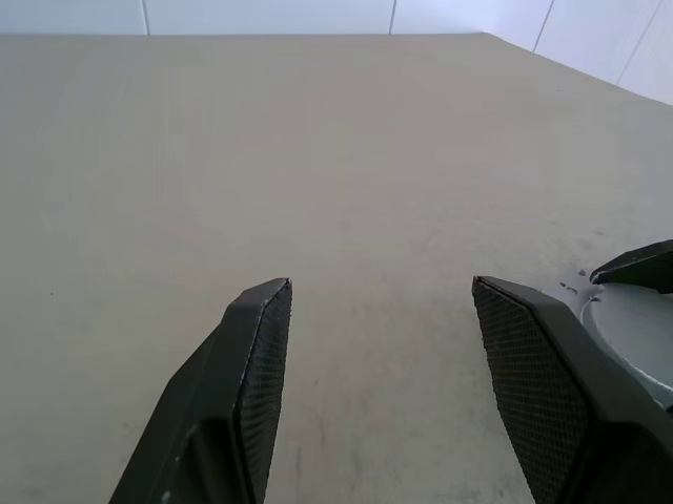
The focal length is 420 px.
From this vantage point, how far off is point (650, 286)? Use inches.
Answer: The depth of point (650, 286) is 7.9 inches.
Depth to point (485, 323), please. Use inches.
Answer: The camera sees point (485, 323) at a depth of 3.9 inches.
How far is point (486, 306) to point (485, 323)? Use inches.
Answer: The Euclidean distance from point (486, 306) to point (485, 323) measures 0.2 inches.
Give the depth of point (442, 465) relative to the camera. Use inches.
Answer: The depth of point (442, 465) is 6.1 inches.
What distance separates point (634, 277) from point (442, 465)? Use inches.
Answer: The distance of point (634, 277) from point (442, 465) is about 5.2 inches.
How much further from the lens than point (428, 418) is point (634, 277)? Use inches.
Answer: The distance from the camera to point (634, 277) exceeds that to point (428, 418) by 1.2 inches.
